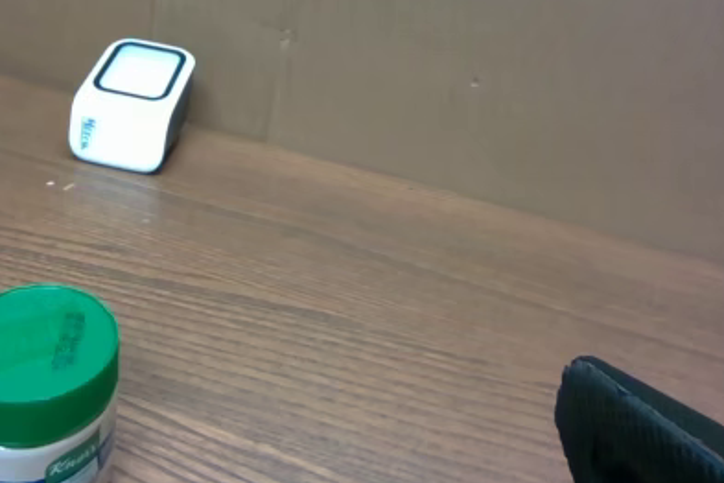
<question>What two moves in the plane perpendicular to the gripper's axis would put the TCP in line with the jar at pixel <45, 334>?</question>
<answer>left: 9.2 centimetres, then down: 8.9 centimetres</answer>
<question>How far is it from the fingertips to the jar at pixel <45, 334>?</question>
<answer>about 17.2 centimetres</answer>
